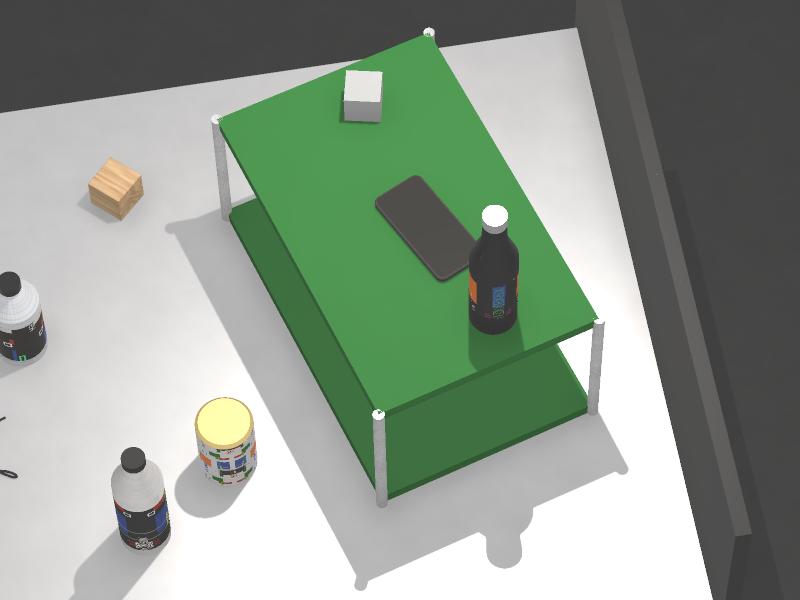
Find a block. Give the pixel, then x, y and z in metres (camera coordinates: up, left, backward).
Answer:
(363, 96), at (0.257, 0.046, -4.386)

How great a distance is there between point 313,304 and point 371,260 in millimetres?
245

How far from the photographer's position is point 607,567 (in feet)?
14.33

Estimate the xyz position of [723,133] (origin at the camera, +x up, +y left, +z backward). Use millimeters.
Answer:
(270, -524, -5629)

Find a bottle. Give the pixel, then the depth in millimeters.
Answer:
(140, 503), 4260 millimeters

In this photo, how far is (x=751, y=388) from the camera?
5.39 metres

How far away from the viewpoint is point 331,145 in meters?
4.40

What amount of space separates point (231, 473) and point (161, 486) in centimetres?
14.9

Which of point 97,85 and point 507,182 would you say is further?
point 97,85

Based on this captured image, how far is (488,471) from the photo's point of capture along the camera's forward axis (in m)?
4.44

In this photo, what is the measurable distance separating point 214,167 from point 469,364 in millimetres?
601

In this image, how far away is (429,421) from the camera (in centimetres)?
445.5

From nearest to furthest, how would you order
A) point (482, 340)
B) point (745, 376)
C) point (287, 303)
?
point (482, 340), point (287, 303), point (745, 376)

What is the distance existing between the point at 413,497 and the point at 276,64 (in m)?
1.45

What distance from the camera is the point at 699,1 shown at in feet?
18.90

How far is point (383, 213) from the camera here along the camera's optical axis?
14.252ft

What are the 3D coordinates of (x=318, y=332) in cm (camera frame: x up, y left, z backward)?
(-4.2, 10.6, -452.3)

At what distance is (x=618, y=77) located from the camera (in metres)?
4.46
